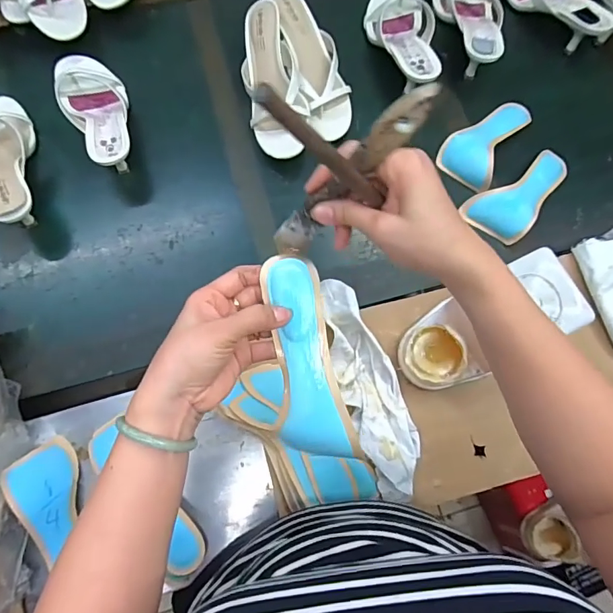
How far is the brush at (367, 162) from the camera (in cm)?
31.8
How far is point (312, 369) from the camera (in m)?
0.354
